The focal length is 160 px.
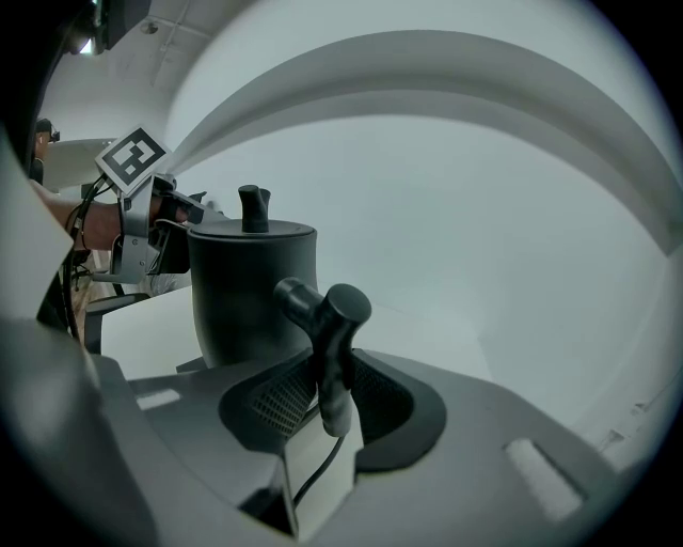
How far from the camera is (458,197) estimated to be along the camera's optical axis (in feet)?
1.059

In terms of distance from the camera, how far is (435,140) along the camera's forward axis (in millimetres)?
306

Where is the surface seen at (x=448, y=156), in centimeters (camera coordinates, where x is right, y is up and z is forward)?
(27.0, 28.4, 30.5)

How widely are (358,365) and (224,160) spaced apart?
112.6cm

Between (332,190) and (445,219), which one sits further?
(332,190)

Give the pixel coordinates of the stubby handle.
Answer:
(326, 332)

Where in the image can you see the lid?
[253,227]

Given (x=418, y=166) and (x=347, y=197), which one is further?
(x=347, y=197)

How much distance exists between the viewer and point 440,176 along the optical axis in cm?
33.0

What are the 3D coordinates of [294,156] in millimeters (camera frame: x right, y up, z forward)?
(-164, 413, 497)

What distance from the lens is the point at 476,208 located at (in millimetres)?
309

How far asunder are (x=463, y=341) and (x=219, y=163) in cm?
139.2

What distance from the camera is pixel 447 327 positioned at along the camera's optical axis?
411 millimetres

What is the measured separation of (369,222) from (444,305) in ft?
1.035

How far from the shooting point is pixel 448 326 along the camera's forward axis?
0.410 meters

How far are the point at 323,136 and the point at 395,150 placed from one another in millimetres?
241

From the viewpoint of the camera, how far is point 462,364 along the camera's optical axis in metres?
0.283

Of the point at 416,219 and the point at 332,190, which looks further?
the point at 332,190

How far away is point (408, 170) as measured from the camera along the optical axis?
360mm
